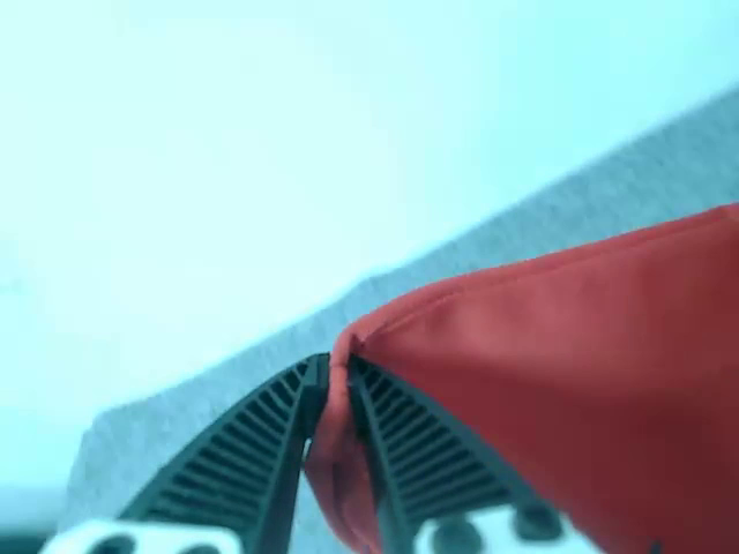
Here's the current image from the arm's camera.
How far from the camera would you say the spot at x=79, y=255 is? 41.2 cm
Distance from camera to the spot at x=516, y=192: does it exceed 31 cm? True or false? True
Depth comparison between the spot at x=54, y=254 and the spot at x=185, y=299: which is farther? The spot at x=185, y=299
